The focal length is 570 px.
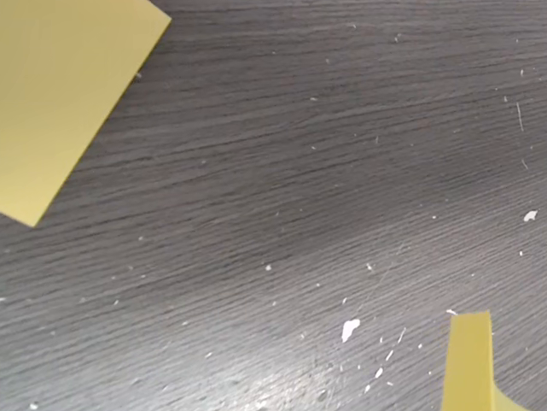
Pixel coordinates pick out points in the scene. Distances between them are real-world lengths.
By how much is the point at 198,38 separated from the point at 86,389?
0.12m

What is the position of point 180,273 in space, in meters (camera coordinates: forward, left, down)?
(0.229, 0.030, 0.023)

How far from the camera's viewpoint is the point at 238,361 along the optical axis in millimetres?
240

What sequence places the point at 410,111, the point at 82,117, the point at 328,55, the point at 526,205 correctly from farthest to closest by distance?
1. the point at 526,205
2. the point at 410,111
3. the point at 328,55
4. the point at 82,117

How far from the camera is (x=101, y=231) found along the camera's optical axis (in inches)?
8.52

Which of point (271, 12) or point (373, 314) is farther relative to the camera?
point (373, 314)

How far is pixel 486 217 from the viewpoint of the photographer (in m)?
0.30

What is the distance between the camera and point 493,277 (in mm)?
304

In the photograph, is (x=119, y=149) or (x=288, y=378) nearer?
(x=119, y=149)

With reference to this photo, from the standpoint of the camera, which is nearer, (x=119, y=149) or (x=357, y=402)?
(x=119, y=149)

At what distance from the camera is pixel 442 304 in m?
0.29

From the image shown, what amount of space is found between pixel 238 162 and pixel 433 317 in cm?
12.5

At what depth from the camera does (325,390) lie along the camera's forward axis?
0.26 meters

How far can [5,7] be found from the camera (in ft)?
0.63

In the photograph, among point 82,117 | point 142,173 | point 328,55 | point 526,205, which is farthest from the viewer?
point 526,205

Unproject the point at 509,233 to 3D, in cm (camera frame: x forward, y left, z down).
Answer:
(30.9, -13.4, 1.6)

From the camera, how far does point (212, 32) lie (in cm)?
22.8

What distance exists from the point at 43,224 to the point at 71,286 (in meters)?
0.02

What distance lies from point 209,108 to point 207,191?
0.03 meters

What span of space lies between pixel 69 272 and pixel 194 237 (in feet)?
0.13

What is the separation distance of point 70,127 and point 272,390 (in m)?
0.12

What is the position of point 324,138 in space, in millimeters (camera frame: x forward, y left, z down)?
(251, -23, -27)

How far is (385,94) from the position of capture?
0.867 ft
